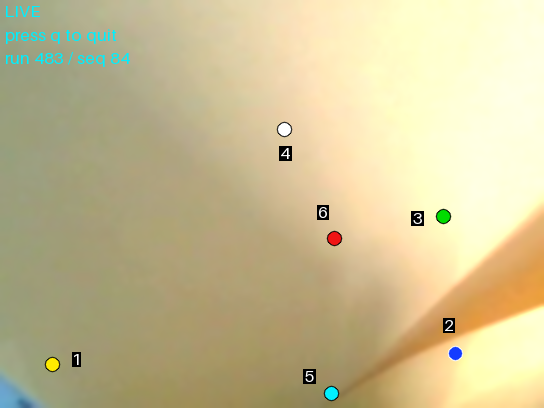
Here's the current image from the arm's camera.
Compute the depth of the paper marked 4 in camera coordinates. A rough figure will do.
It's 66 mm away.
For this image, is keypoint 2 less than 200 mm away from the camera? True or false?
true
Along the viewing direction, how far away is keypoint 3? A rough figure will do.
I'd say 79 mm.
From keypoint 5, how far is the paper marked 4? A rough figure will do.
Estimated: 36 mm.
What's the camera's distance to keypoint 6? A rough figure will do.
It's 73 mm away.
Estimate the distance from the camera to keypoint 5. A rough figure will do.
It's 83 mm away.
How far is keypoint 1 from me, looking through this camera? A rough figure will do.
Looks like 66 mm.
